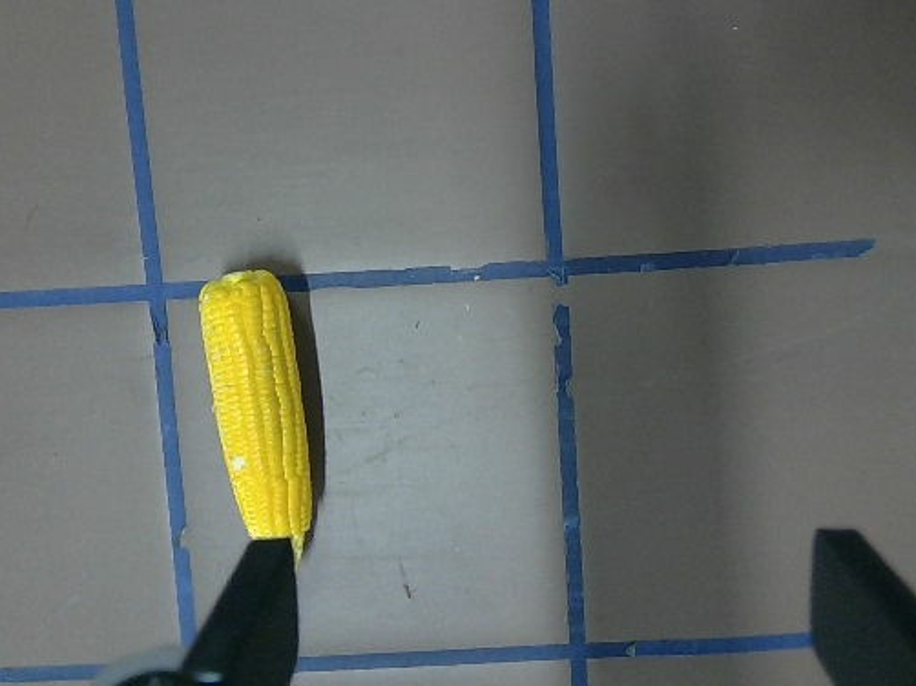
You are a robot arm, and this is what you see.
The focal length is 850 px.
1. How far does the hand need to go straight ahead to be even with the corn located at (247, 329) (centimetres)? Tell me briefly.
About 30.9cm, forward only.
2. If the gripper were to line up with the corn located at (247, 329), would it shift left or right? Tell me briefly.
Left.
